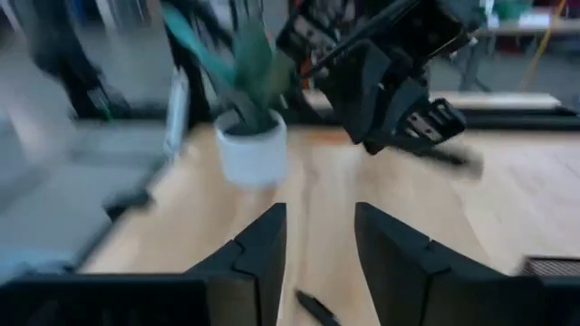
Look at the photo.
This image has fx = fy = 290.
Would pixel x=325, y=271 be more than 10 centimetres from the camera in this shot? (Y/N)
Y
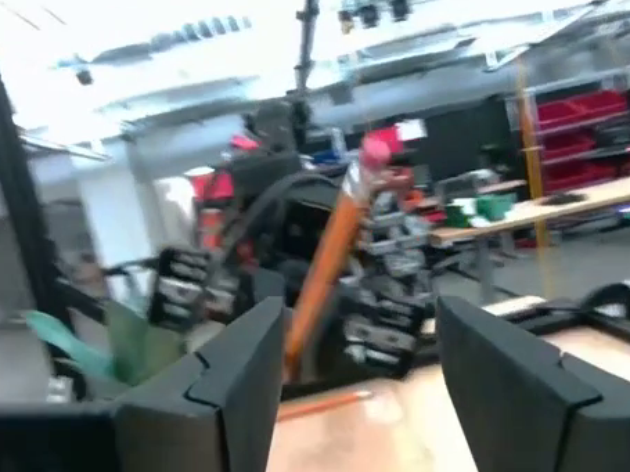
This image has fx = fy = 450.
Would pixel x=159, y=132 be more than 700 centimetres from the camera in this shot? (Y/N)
N
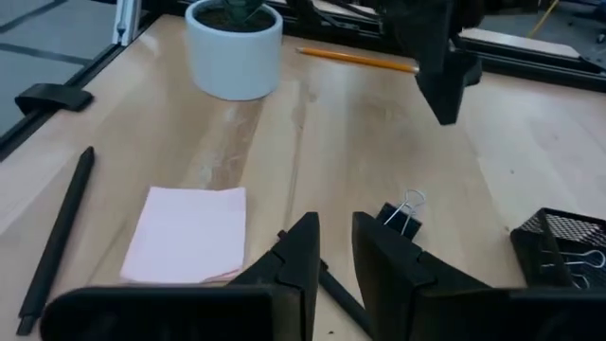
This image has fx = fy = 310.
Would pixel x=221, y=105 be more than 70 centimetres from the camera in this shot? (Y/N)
N
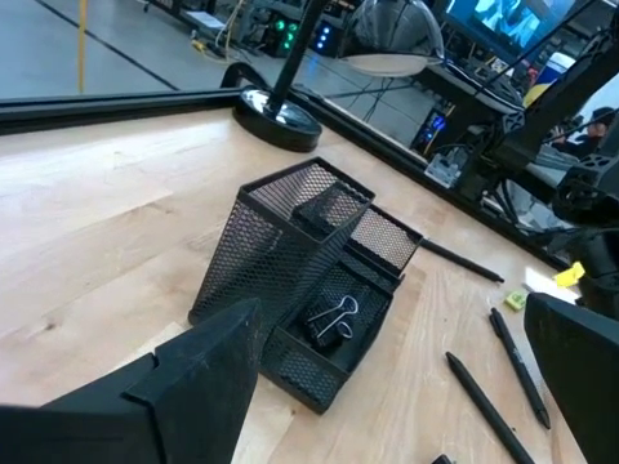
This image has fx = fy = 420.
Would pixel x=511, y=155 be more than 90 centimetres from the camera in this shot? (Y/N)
N
